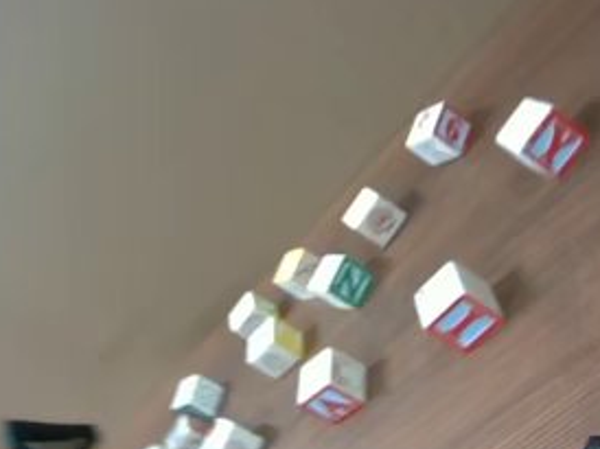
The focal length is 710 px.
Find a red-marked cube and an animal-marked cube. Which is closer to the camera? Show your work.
Red-marked cube: pixel (333, 373), depth ≈ 42.6 cm
Animal-marked cube: pixel (454, 298), depth ≈ 35.5 cm
Compare the depths: 35.5 < 42.6
Answer: animal-marked cube
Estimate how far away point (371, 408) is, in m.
0.42
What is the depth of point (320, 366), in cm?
43.6
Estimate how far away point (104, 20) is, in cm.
57.8
